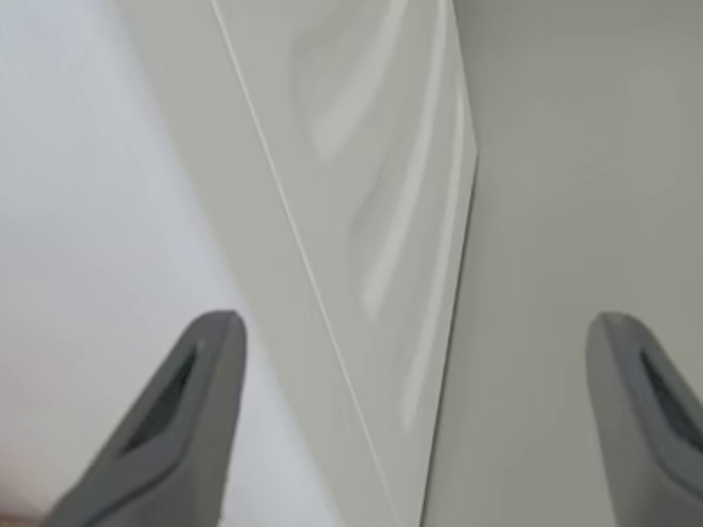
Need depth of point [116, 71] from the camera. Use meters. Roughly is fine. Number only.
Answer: 0.23
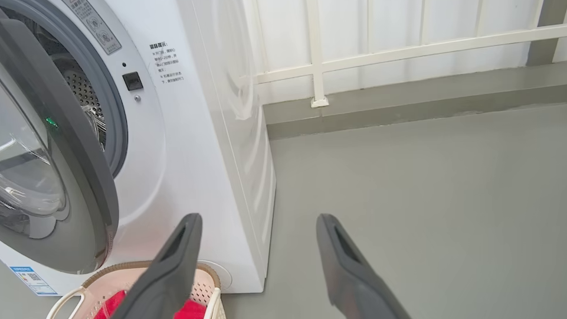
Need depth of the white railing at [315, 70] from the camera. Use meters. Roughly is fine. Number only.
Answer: 1.29
